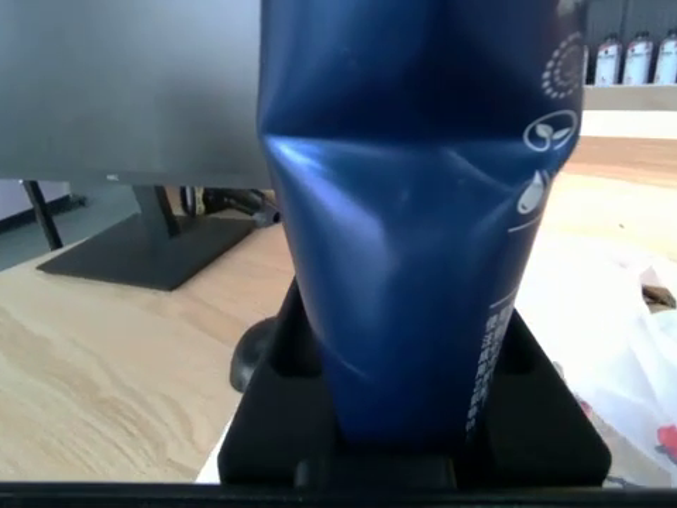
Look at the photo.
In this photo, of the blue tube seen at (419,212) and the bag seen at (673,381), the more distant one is the bag.
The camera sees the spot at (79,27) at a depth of 0.51 meters.
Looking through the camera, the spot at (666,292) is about 0.31 meters away.
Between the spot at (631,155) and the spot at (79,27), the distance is 0.58 meters.
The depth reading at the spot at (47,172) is 0.59 meters.
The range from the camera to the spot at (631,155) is 0.41 meters.
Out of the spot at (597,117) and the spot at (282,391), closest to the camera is the spot at (282,391).
